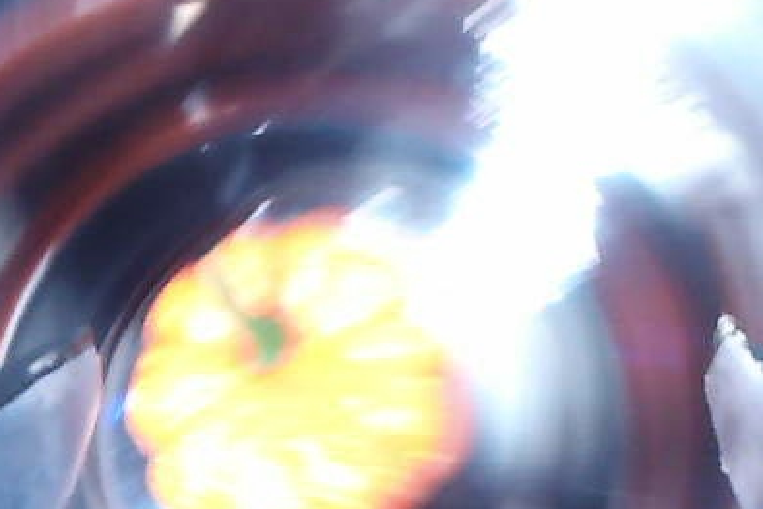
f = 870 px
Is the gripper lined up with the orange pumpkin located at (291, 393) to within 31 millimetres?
No.
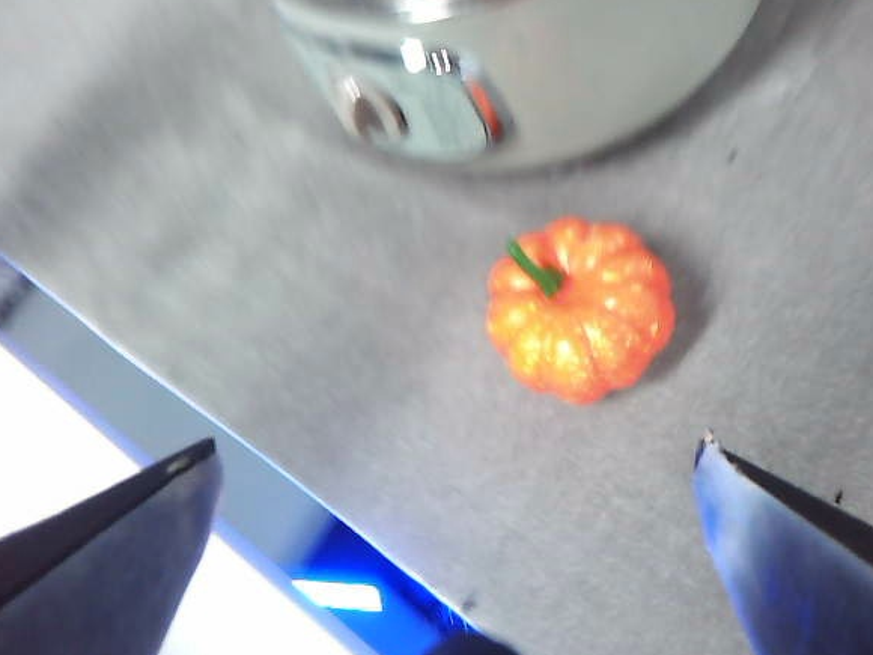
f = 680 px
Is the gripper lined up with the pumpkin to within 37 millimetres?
No.
